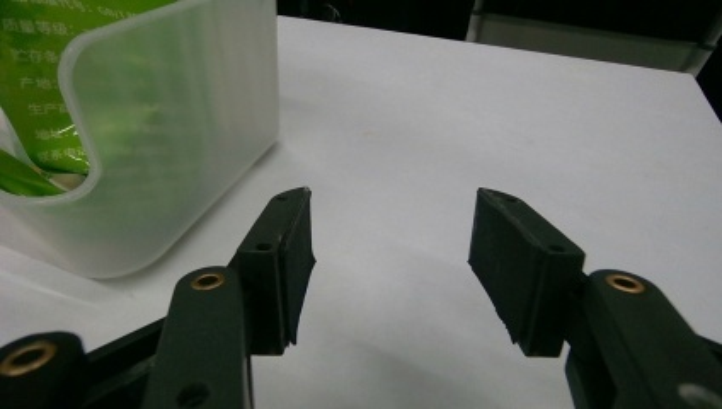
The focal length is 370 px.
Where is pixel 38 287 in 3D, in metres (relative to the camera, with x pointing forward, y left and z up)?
(0.147, 0.129, -0.033)

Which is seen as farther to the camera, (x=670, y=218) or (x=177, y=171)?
(x=670, y=218)

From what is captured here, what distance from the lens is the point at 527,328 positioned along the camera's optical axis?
0.258 feet

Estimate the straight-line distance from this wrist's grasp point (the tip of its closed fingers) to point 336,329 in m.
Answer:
0.049

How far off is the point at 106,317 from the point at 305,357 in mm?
78

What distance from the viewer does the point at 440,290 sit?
0.149 meters

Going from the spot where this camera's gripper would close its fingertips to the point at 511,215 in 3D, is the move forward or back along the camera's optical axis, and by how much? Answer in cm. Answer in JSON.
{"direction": "back", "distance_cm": 2.7}

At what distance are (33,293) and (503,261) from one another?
0.571 feet

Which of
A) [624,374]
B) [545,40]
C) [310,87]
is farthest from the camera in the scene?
[545,40]

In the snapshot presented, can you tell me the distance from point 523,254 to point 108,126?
0.121m

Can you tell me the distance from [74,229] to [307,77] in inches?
8.51

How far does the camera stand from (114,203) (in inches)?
4.89

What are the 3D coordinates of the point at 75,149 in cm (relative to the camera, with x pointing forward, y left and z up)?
(11.1, 8.6, 1.7)

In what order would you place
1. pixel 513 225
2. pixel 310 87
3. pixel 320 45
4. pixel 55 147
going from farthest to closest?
1. pixel 320 45
2. pixel 310 87
3. pixel 55 147
4. pixel 513 225

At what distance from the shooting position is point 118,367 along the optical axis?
0.063 meters

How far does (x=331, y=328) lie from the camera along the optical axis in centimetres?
13.6

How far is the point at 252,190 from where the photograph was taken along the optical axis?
0.193 metres

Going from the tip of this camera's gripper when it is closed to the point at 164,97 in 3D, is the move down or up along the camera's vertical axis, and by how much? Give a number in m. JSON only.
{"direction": "up", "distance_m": 0.043}

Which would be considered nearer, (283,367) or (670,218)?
(283,367)

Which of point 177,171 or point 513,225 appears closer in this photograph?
point 513,225

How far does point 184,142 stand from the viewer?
0.144 m

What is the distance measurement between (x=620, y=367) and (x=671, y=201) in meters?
0.188

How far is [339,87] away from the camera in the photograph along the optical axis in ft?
0.938

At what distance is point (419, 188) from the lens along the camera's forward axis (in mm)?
197

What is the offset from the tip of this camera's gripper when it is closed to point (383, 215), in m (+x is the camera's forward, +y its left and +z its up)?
(0.069, -0.003, 0.001)

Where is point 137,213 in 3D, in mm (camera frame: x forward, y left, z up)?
(134, 81, -4)
